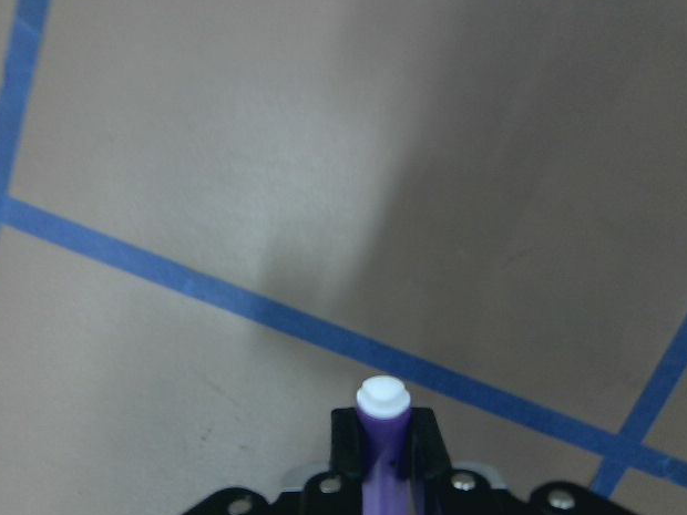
distance camera the surface at (18, 192)
Use centimeters. No need to be exact.
Answer:
17
Give me the depth of the surface at (559, 304). Use centimeters. No need to be exact.
Answer:
18
Depth to the surface at (119, 43), please. Use centimeters. No need to be exact.
Answer:
16
How much distance separates the camera from the surface at (219, 42)? Use centimeters. No need to be exact.
Answer:
16
From this vantage point, how far off is the surface at (638, 360)? Use centimeters. No need to be exact.
Answer:
18
Estimate the real-world distance between the surface at (219, 42) and the surface at (638, 360). Use centimeters. No need to be exact.
Answer:
18
